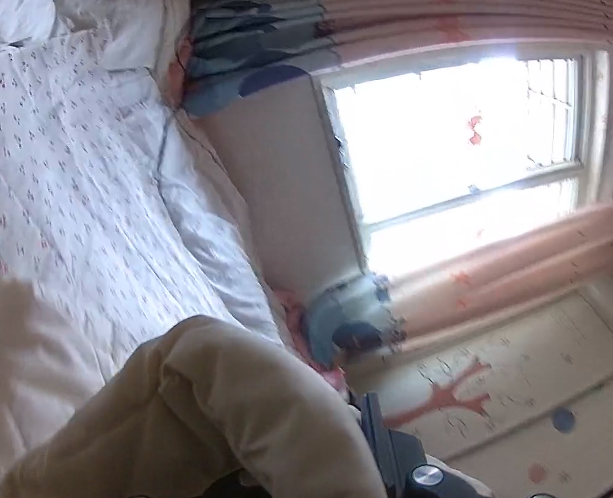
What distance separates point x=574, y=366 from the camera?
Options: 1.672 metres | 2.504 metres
1.672 metres
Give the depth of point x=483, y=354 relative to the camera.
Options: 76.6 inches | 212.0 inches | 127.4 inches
76.6 inches
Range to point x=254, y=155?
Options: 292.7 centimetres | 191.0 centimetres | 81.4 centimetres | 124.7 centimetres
124.7 centimetres
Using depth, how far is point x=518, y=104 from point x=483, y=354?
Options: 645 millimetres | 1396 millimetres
1396 millimetres
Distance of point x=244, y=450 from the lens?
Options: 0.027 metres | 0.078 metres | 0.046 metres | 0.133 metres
0.078 metres
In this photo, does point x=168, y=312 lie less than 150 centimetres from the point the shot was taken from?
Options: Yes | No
Yes
